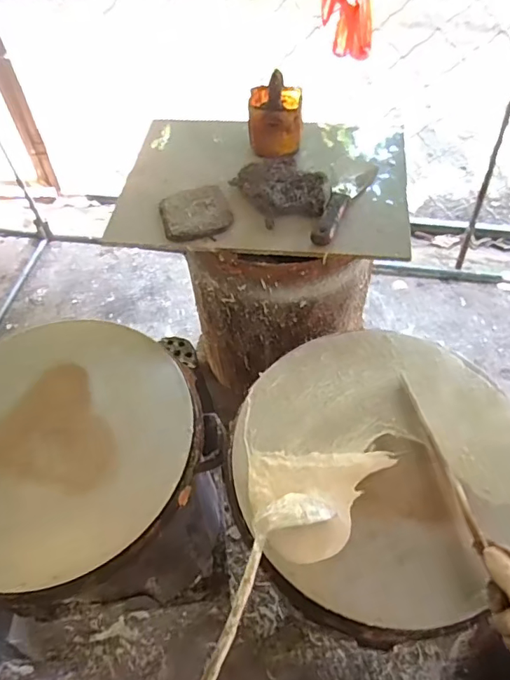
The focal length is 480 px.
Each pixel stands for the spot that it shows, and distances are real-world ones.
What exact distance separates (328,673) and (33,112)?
7.922 feet

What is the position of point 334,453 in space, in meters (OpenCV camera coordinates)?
(0.103, 0.147, 0.627)

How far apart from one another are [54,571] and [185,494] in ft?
0.586

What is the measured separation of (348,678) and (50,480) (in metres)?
0.967

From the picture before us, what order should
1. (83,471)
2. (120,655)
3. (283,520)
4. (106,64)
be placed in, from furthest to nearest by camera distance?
1. (106,64)
2. (120,655)
3. (83,471)
4. (283,520)

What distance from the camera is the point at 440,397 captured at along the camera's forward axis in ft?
2.098

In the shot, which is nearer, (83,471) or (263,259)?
(83,471)

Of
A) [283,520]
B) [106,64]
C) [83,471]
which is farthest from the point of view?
[106,64]

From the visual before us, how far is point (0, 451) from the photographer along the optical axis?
0.646 meters

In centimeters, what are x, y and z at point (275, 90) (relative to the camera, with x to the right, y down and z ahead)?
(3.2, -38.6, 74.8)

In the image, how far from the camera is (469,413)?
2.080 ft

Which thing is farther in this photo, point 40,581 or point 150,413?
point 150,413

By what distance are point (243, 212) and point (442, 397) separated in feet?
1.345

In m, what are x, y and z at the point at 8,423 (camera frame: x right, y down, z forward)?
(-0.340, 0.115, 0.665)

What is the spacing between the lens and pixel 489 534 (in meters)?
0.578

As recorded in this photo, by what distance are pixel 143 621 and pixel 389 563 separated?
37.38 inches

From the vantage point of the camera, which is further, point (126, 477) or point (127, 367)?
point (127, 367)

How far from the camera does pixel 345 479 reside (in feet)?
1.986

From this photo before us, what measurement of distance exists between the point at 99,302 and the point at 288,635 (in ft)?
4.295

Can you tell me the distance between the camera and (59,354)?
0.734 meters

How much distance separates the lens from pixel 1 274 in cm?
205.1

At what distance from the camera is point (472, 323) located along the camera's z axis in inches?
69.43

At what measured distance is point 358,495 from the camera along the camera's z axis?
1.969 ft
